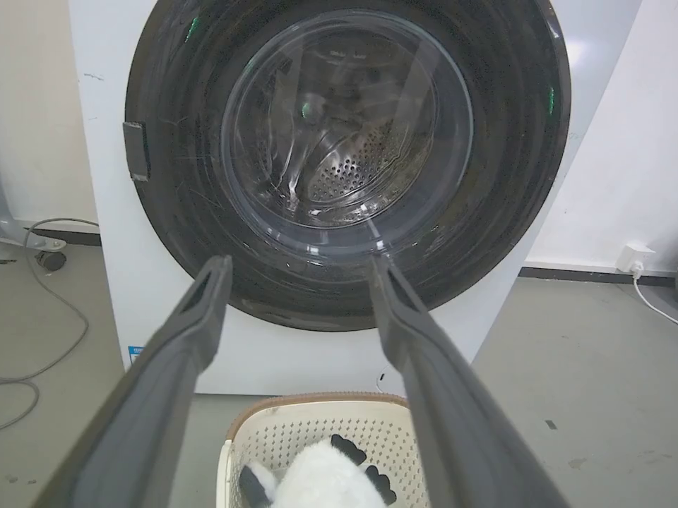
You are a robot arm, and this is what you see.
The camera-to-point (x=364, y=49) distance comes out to 0.394m.
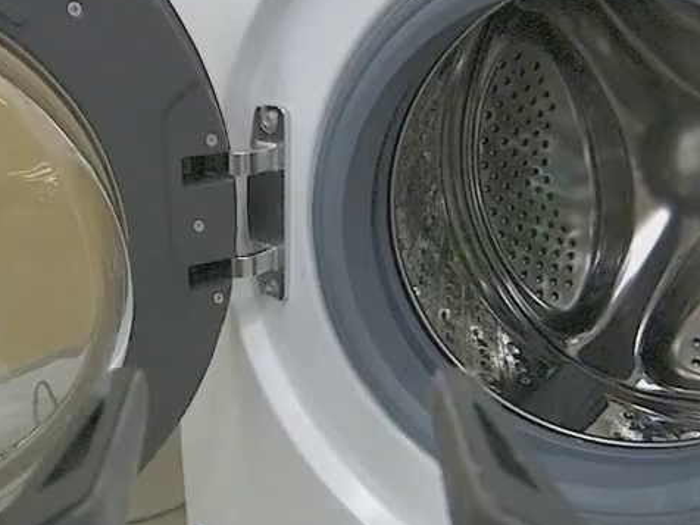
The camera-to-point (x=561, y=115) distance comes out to 0.790m.
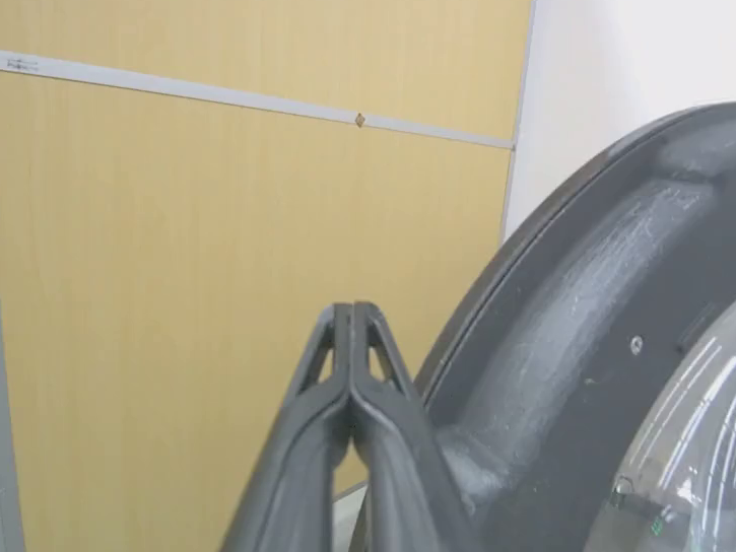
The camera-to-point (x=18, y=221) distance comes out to 0.476m.
